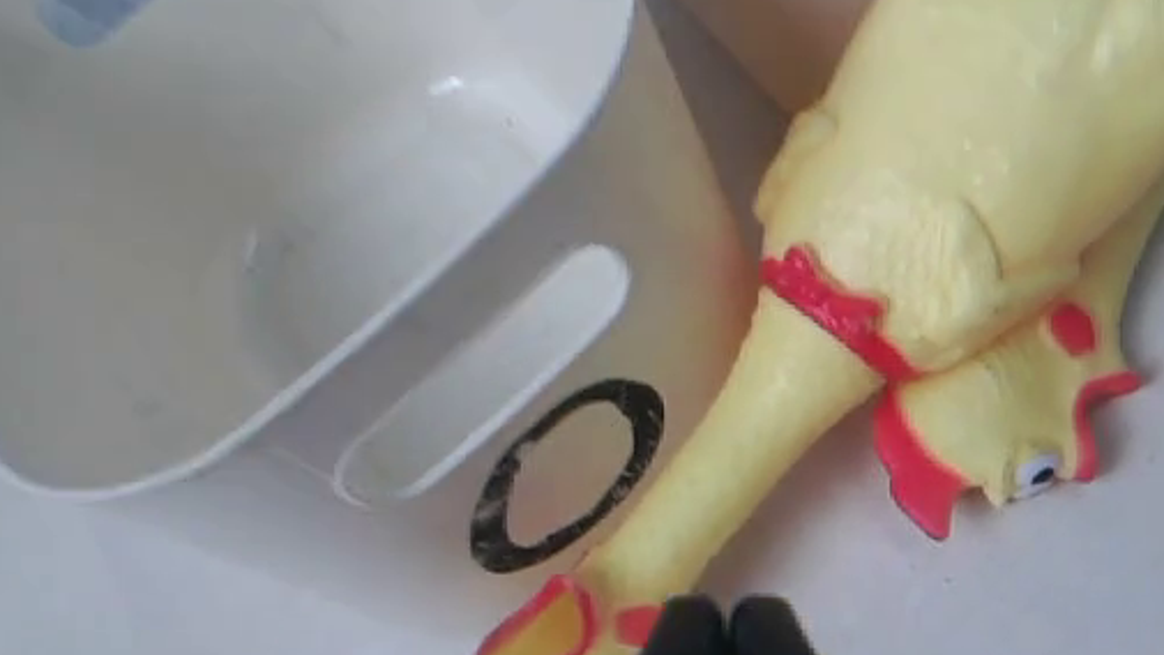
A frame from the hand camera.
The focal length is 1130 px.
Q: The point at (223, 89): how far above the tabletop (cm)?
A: 5.8 centimetres
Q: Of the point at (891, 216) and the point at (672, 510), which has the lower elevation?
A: The point at (672, 510)
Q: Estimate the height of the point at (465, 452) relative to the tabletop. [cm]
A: 9.3 centimetres
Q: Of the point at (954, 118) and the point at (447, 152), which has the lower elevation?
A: The point at (447, 152)
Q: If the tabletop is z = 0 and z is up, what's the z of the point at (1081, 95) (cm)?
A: 9.0 centimetres
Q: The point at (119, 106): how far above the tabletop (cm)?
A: 8.1 centimetres
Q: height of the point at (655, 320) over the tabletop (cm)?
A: 7.9 centimetres
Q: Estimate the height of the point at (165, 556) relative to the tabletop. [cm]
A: 0.0 centimetres
